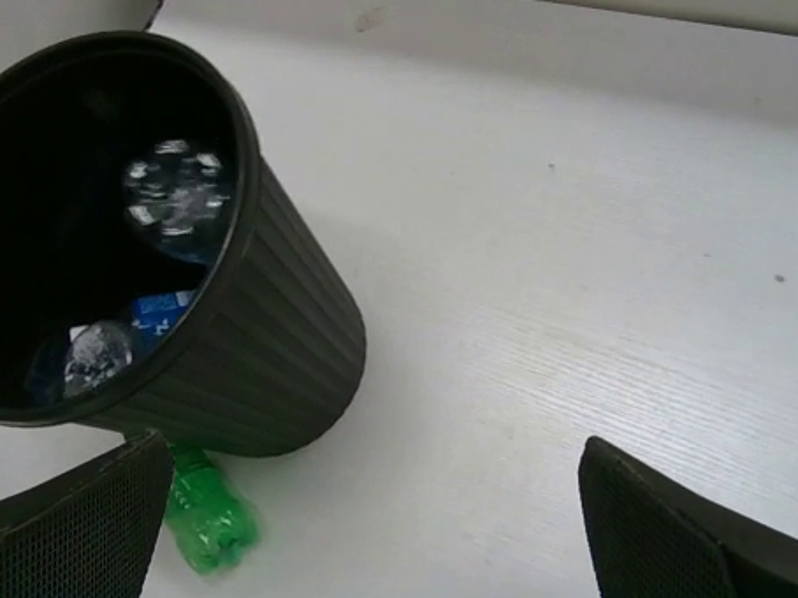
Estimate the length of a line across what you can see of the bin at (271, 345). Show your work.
Real size ≈ 22.5 cm
Edges: (109, 428), (160, 37)
Size in the image = √((160 - 109)² + (428 - 37)²) = 394 px
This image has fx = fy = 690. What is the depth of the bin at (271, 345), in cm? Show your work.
Depth = focal length × real size / size in the image = 690 × 22.5 / 394 = 39.4 cm
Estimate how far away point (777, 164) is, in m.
0.548
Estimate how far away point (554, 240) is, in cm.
58.1
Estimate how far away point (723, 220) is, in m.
0.547
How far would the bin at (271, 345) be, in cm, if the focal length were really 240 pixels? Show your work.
Depth = focal length × real size / size in the image = 240 × 22.5 / 394 = 13.7 cm
